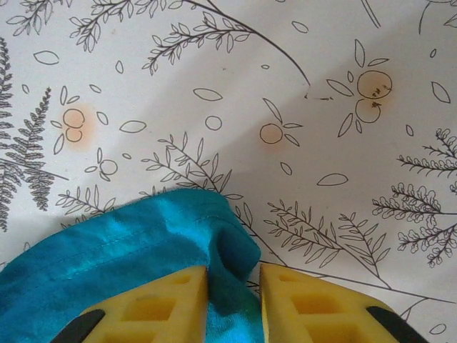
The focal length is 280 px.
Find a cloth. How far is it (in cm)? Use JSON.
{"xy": [168, 232], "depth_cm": 10.4}
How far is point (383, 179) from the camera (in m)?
0.10
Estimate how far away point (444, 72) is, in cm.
10.2
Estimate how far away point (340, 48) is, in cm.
10.4
